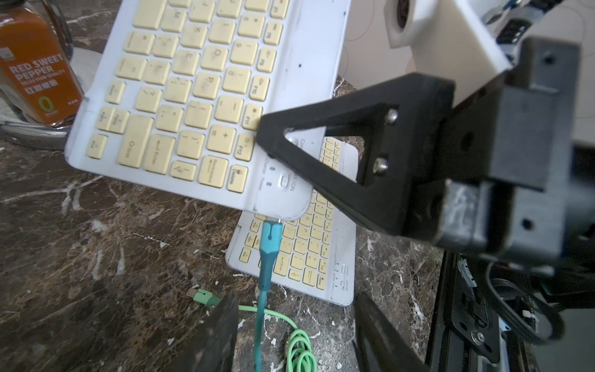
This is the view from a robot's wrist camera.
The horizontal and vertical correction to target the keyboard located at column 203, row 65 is 5.3 cm left and 9.2 cm up.
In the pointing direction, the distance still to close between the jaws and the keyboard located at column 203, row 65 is 7.5 cm.
